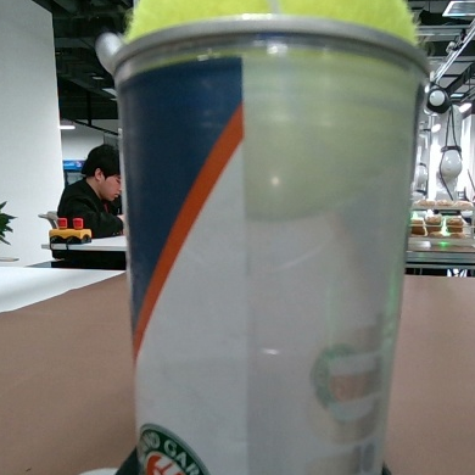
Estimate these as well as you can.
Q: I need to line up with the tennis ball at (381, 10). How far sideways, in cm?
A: Right: 2.6 cm.
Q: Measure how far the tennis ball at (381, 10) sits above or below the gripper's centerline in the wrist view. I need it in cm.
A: Up: 11.7 cm.
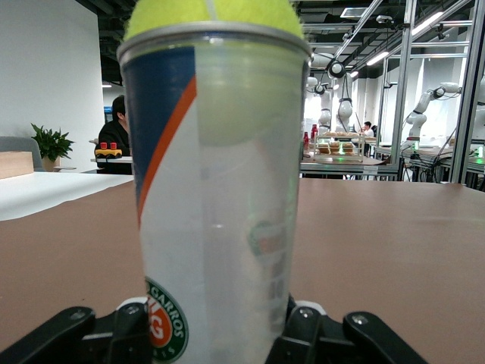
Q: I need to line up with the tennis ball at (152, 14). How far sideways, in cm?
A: Left: 1.3 cm.
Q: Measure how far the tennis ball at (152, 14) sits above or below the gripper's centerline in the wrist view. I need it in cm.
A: Up: 11.3 cm.
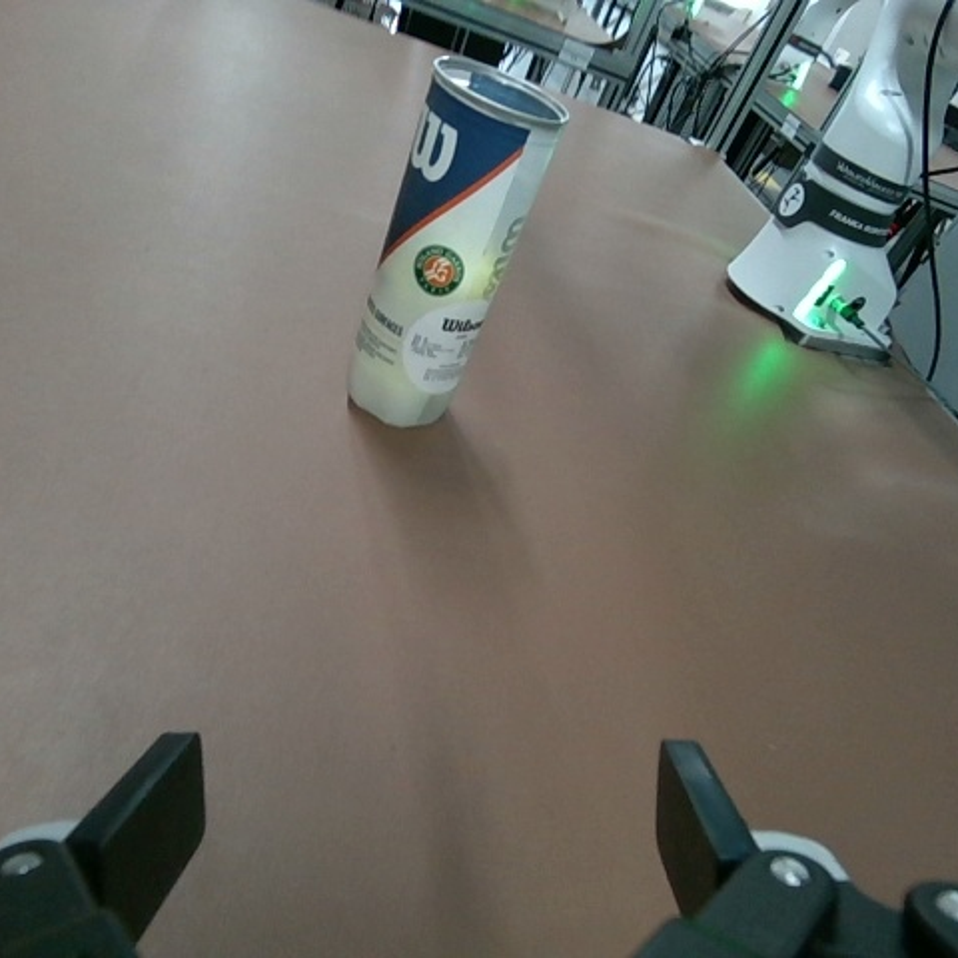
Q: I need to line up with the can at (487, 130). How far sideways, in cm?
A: Right: 1.4 cm.
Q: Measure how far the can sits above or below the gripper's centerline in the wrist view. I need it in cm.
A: Up: 21.8 cm.
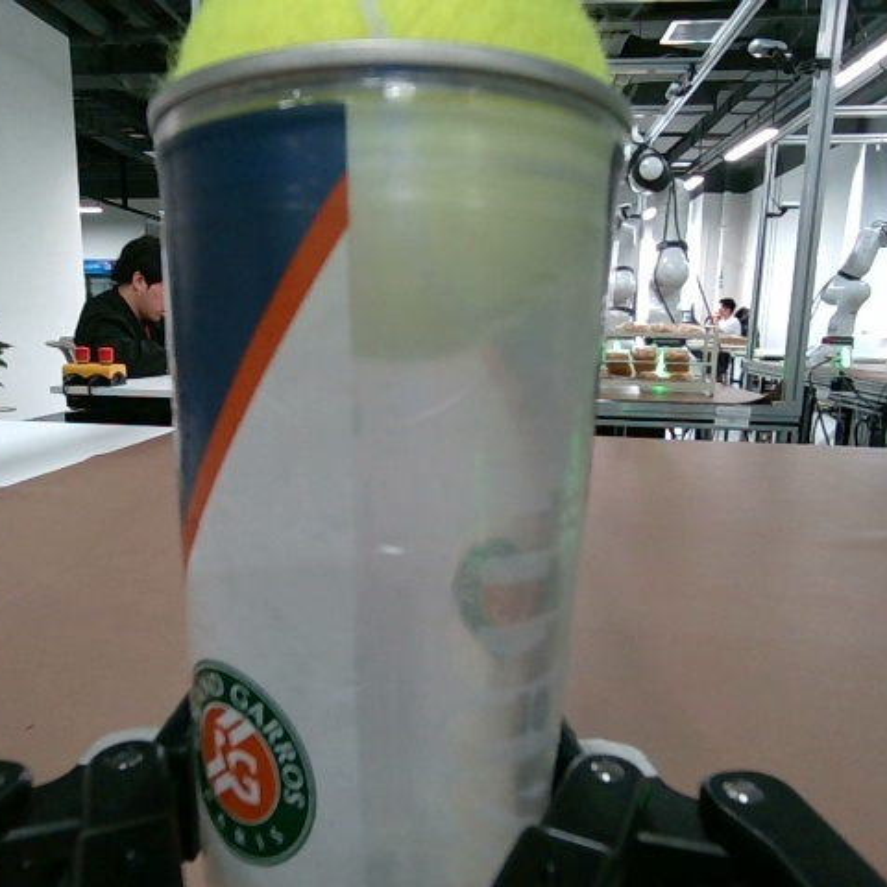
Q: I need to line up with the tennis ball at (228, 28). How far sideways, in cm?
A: Left: 1.1 cm.
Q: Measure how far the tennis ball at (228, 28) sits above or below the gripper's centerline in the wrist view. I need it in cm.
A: Up: 11.7 cm.
